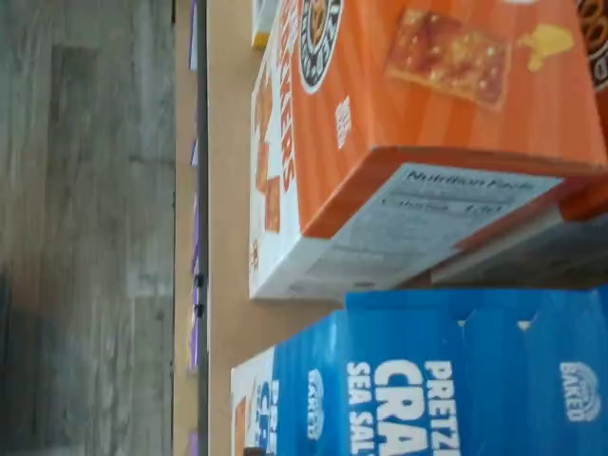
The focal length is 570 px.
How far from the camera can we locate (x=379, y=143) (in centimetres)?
14.5

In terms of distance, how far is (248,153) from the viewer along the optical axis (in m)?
0.364

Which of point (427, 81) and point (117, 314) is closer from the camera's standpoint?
point (427, 81)

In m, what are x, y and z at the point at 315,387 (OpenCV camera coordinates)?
(0.001, 0.037, 0.141)

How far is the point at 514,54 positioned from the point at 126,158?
101.1 centimetres

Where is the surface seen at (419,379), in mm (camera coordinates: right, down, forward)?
(23, 30, 123)

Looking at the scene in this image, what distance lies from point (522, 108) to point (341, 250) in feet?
0.317

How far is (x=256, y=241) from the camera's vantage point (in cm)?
31.4

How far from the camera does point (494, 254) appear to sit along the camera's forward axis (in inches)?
11.98

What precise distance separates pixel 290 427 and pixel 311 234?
7.4 centimetres

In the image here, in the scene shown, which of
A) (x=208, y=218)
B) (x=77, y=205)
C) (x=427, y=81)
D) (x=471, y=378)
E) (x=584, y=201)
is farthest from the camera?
(x=77, y=205)

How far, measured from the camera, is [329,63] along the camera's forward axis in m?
0.183

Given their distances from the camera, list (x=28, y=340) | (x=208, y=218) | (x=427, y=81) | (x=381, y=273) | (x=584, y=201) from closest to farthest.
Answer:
(x=427, y=81)
(x=584, y=201)
(x=381, y=273)
(x=208, y=218)
(x=28, y=340)

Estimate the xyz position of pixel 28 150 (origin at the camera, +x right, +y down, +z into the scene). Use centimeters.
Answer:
(-51.1, -15.8, 103.8)

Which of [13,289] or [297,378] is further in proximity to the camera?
[13,289]

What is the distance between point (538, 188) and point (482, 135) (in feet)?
0.109

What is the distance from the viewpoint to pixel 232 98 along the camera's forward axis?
14.70 inches

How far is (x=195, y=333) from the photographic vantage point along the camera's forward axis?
775 millimetres

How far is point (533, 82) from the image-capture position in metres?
0.160

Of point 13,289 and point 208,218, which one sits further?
point 13,289

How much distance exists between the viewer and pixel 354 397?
12.0 centimetres

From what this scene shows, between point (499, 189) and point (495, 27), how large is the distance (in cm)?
4.6

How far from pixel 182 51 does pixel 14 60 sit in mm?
312
